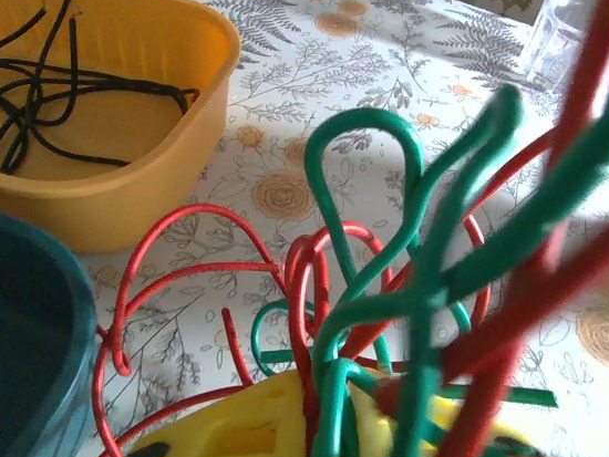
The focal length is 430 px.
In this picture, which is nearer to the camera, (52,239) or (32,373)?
(52,239)

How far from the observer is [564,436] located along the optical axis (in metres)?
0.19

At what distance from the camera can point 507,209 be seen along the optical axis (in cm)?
27.9

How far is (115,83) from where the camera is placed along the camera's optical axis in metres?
0.30

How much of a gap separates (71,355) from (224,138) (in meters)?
0.19

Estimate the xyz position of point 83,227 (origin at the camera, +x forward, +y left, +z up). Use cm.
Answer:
(19.1, 9.6, 0.0)

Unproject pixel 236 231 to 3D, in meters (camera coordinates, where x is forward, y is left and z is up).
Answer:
(0.245, 0.038, -0.002)

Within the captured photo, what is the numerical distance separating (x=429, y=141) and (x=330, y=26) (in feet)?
0.52

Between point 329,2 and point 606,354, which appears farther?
point 329,2

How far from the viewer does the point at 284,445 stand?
2.46 inches

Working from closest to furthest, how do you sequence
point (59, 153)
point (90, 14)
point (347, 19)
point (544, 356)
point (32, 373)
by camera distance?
point (32, 373) → point (544, 356) → point (59, 153) → point (90, 14) → point (347, 19)

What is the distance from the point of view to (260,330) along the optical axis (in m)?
0.21

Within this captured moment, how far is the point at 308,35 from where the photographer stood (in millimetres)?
379

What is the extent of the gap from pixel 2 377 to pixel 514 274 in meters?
0.21

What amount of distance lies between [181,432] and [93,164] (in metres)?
0.23

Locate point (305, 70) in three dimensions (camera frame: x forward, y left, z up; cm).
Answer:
(34.7, -0.1, 12.7)

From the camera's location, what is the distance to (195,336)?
206 mm

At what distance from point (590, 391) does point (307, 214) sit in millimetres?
177

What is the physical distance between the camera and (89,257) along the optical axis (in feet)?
0.74

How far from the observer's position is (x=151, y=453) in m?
0.06

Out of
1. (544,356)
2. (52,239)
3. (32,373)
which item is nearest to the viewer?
(52,239)

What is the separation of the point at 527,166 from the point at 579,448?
19.2 cm

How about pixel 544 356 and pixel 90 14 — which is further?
pixel 90 14
